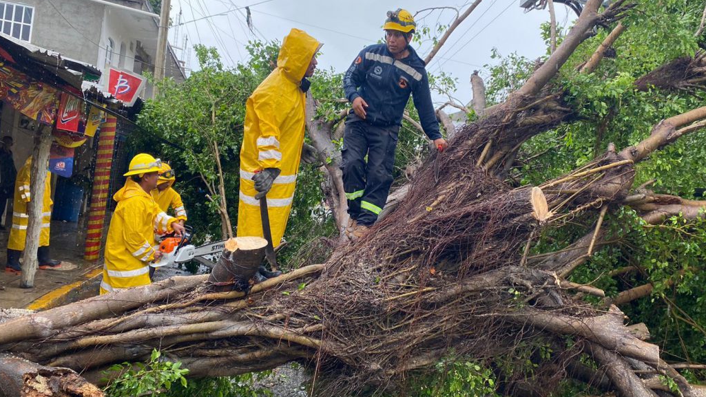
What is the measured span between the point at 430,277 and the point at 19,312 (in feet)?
8.55

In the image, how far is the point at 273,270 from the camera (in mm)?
3862

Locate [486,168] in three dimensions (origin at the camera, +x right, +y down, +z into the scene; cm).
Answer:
(108, -25, 448)

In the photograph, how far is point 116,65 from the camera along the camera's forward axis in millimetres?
18115

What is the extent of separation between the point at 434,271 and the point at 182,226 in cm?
263

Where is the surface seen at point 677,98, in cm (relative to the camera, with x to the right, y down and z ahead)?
(278, -85, 473)

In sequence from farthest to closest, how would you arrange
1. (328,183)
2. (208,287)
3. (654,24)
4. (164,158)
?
(164,158), (328,183), (654,24), (208,287)

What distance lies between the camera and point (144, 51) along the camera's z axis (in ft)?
73.0

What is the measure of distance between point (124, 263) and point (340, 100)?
2654 mm

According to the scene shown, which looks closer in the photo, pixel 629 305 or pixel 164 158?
pixel 629 305

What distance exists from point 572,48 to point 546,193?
1673 mm

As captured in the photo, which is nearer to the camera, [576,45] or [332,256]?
[332,256]

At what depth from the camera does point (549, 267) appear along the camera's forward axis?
409cm

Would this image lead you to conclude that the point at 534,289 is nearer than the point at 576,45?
Yes

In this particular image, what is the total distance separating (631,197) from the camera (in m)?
4.14

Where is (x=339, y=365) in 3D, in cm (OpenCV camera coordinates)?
(-8, 107, 355)

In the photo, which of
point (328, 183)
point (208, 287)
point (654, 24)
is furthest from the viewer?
point (328, 183)

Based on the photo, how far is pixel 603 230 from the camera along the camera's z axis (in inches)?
168

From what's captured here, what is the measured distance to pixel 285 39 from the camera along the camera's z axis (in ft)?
12.8

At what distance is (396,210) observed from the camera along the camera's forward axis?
4.40m

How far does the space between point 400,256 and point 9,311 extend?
2.52 m

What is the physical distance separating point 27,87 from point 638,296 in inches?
251

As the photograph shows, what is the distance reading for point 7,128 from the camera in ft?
28.8
